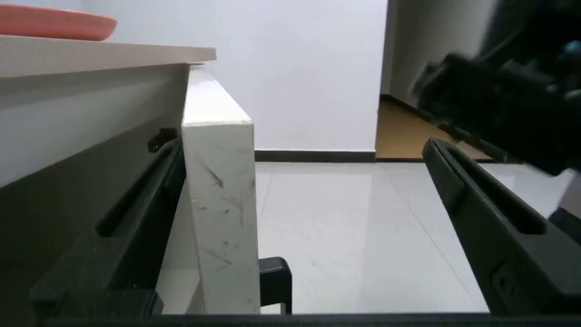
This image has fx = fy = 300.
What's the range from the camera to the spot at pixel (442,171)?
Somewhere near 4.3 inches.
